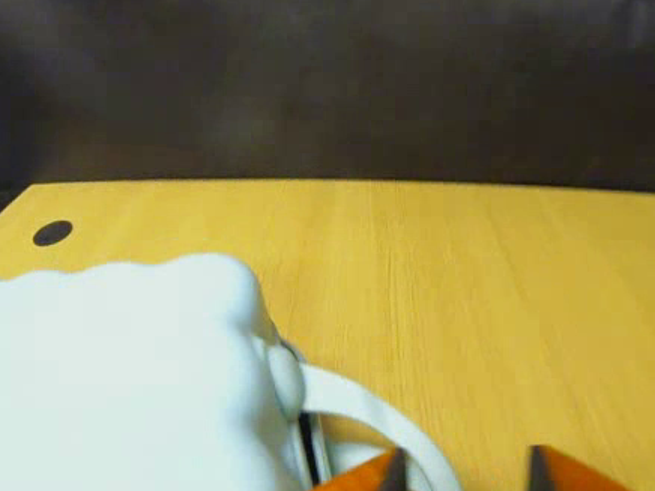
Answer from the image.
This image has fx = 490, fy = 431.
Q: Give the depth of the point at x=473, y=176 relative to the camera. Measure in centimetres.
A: roughly 61.5 cm
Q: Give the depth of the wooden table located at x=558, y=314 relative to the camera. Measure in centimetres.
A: roughly 39.5 cm
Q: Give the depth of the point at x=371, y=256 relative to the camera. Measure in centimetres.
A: roughly 48.8 cm
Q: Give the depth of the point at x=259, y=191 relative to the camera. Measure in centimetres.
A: roughly 61.5 cm
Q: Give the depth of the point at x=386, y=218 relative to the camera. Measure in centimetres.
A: roughly 54.8 cm
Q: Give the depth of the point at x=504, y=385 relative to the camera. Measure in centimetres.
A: roughly 33.3 cm
